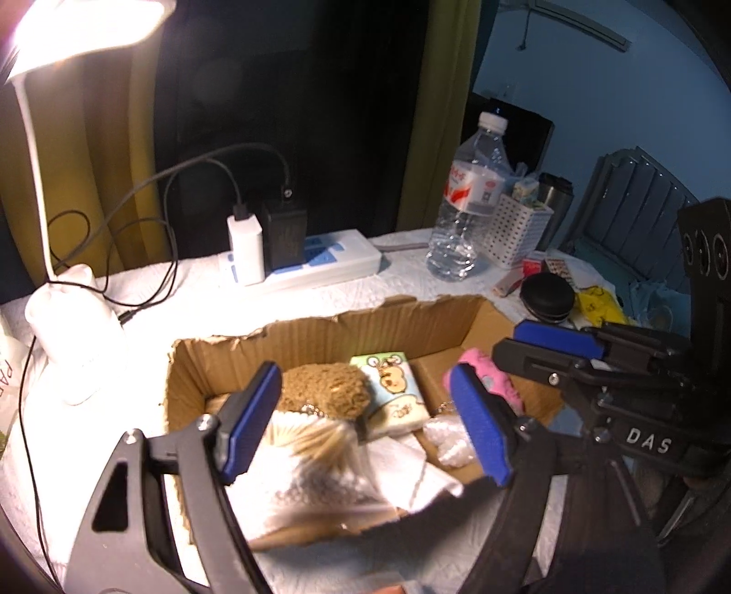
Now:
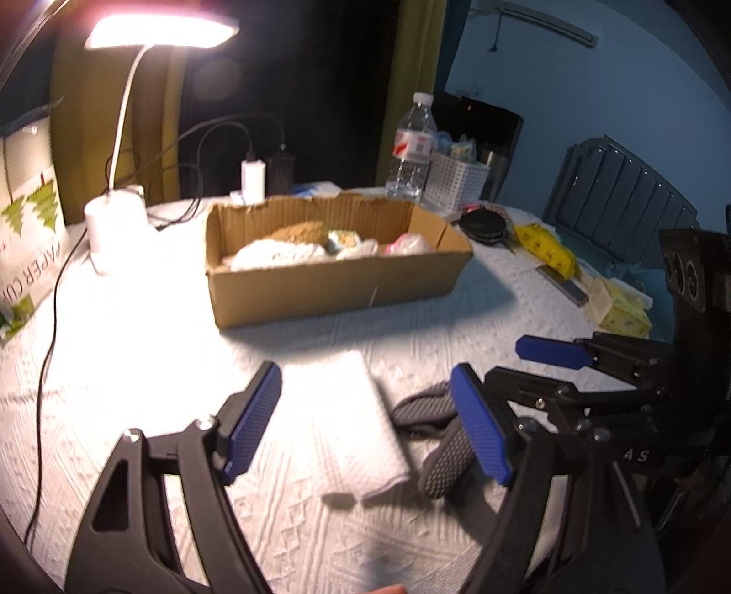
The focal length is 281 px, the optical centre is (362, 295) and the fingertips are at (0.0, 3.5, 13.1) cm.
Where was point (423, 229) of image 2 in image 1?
[490, 335]
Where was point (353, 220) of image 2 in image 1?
[400, 334]
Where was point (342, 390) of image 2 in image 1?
out of view
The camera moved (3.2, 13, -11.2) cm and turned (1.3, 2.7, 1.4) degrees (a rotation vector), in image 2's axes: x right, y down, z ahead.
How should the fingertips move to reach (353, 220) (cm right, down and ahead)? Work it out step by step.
Match in image 1: (400, 334)
Lens distortion: small
With the camera's turn undone = (400, 334) rotated by (-1.3, -2.7, -1.4) degrees = (388, 340)
Shift in y = 340 - 220 = 120 px
Pixels from centre = 340 - 295 = 45 px
Depth = (focal length · move down - pixels from centre · move ahead) / shift = (281 · 13 - 45 · (-11.2)) / 120 = (3653 - (-504)) / 120 = 4157 / 120 = 34.6 cm
Right of the camera ≈ -1.2 cm
Down from the camera ≈ -9.5 cm
Offset = (right, down, depth) - fingertips = (-1.2, -9.5, 34.6) - (0.0, 3.5, 13.1) = (-1.2, -13.0, 21.5) cm
Would closing now pinch that exact spot? no
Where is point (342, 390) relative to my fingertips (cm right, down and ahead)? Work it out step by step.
Match in image 1: out of view, so can't triangulate
Depth by eye ≈ 19.2 cm
Right of the camera ≈ -1.5 cm
Down from the camera ≈ 6.8 cm
Offset = (right, down, depth) - fingertips = (-1.5, 6.8, 19.2) - (0.0, 3.5, 13.1) = (-1.5, 3.3, 6.1) cm
Would closing now pinch that exact spot? no
